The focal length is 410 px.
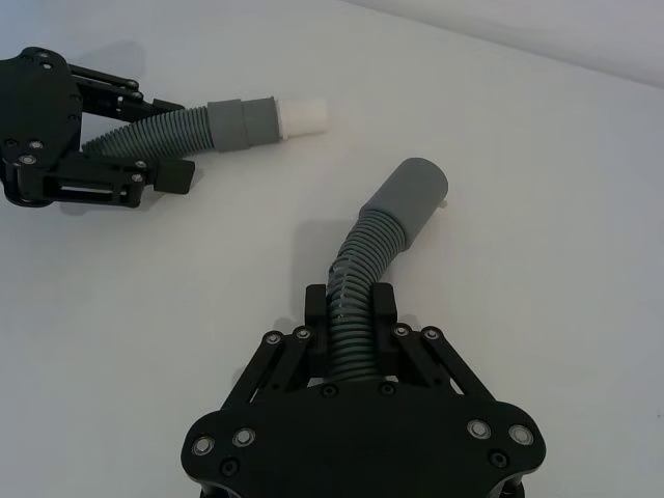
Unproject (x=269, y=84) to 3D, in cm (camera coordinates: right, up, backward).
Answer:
(-3.8, 9.6, -23.6)

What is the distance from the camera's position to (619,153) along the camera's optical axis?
203mm

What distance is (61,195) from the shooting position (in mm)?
163

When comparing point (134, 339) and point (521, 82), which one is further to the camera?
point (521, 82)

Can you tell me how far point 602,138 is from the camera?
0.21 metres

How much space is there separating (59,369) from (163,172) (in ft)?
0.30

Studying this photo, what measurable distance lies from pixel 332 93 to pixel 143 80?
0.376 feet

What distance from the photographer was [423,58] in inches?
9.59

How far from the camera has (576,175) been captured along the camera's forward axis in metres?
0.20

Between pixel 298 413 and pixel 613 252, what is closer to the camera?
pixel 298 413

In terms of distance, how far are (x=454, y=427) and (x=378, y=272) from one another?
0.251 feet

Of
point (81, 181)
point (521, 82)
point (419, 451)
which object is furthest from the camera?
point (521, 82)

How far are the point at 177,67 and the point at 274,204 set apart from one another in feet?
0.41

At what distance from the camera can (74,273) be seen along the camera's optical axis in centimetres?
17.9

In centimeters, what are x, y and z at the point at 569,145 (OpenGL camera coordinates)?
(12.0, 5.3, -20.6)

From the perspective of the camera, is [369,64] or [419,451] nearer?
[419,451]

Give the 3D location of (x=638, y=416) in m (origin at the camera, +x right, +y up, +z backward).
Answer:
(0.107, -0.059, -0.142)

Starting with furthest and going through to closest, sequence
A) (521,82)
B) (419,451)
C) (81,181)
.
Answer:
(521,82)
(81,181)
(419,451)

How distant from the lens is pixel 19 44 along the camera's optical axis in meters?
0.27

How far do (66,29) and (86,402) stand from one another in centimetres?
25.4

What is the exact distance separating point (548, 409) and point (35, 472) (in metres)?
0.18

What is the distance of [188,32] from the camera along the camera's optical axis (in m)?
0.27

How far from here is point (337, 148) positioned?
0.687 feet
